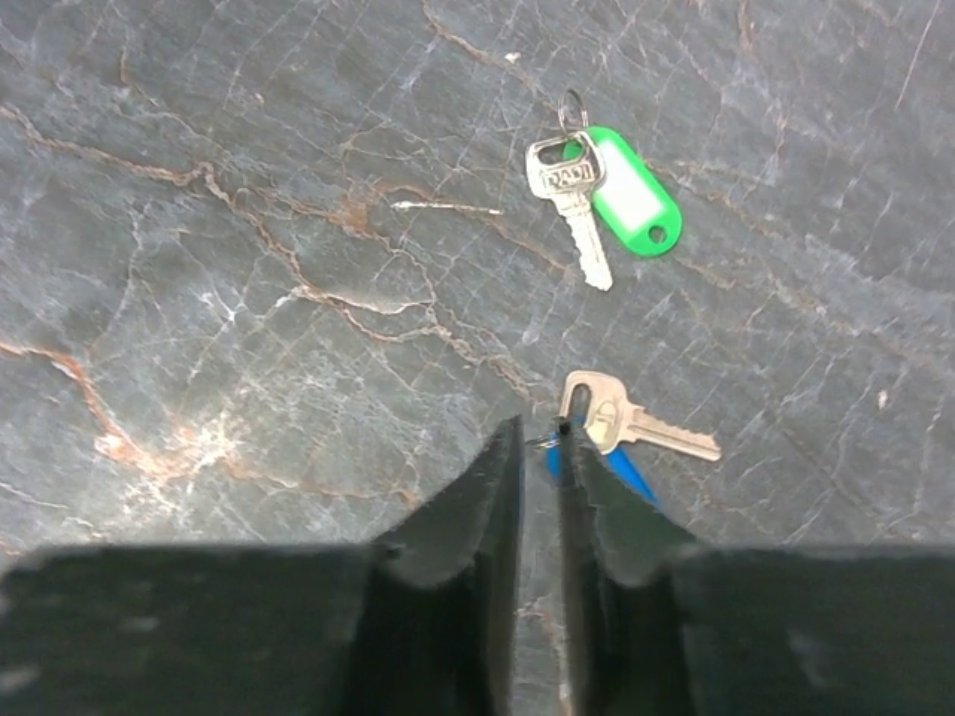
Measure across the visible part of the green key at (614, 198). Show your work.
Real span: about 2.2 cm
Edge pixels: (597, 213), (648, 172)
Span in pixels = sqrt((648 - 597)^2 + (213 - 172)^2) = 65 px
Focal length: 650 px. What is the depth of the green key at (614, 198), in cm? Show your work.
Depth = focal length * real span / span in pixels = 650 * 2.2 / 65 = 22.0 cm
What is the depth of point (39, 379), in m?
0.175
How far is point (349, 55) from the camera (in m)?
0.207
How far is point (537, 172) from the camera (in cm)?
20.7
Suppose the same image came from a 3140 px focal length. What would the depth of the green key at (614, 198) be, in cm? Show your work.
Depth = focal length * real span / span in pixels = 3140 * 2.2 / 65 = 106.3 cm
